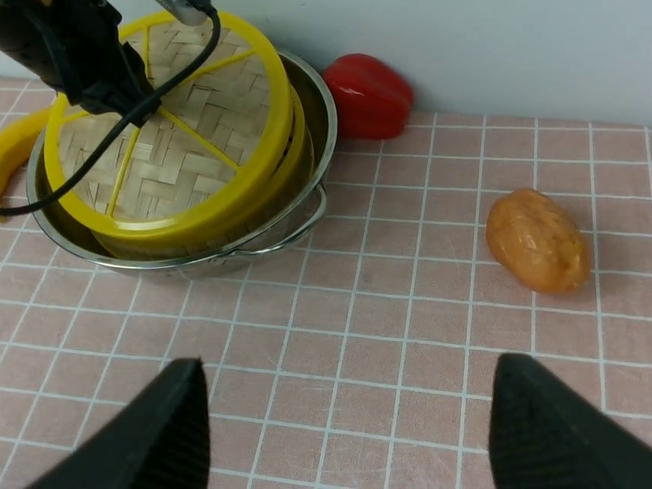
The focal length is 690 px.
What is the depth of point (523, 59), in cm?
63.2
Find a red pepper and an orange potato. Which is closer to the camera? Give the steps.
Red pepper: at (370, 95), depth ~ 64.3 cm
Orange potato: at (537, 241), depth ~ 52.0 cm
Depths: 52.0 < 64.3
Closer to the camera: orange potato
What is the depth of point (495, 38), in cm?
62.1
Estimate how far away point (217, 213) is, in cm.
53.9
